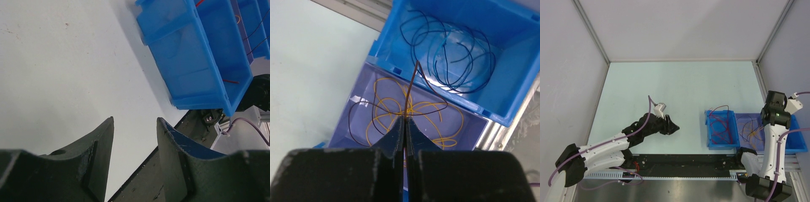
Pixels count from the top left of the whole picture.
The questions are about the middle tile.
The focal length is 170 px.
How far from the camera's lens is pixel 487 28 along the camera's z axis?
0.278 meters

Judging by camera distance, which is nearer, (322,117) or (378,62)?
(378,62)

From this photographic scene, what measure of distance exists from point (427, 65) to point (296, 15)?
293mm

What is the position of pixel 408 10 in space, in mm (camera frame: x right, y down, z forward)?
(4, -181, 322)

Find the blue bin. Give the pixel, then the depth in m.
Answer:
(519,84), 0.225 m

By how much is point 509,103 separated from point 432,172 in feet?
0.783

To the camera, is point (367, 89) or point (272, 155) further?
point (272, 155)

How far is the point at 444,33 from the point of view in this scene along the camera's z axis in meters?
0.324

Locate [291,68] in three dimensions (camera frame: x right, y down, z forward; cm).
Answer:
(-24.8, -7.3, 35.0)

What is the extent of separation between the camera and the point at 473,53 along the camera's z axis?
0.324m

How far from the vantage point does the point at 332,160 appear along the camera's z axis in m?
0.033

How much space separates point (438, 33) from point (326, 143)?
1.087 feet

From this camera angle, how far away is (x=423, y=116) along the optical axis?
33.6 centimetres

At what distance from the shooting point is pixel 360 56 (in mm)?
341

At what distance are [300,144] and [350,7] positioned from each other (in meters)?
0.317

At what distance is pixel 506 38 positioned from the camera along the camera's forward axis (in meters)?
0.278

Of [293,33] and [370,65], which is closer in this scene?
[370,65]

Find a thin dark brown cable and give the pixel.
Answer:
(413,80)

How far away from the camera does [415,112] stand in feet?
1.104

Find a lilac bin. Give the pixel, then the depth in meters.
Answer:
(352,116), 0.338 meters
